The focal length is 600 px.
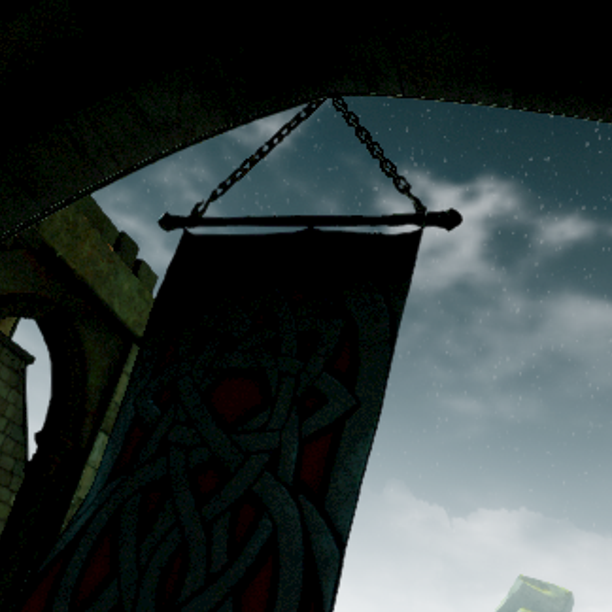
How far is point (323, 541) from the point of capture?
2.43 metres

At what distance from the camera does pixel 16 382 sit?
11.6m

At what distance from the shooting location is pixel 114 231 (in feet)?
28.1

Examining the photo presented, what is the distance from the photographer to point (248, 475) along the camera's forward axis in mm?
2811

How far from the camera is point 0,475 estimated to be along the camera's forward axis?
11.2 m

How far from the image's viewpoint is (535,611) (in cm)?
7078

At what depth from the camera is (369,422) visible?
9.23 ft

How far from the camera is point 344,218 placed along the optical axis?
12.6 ft
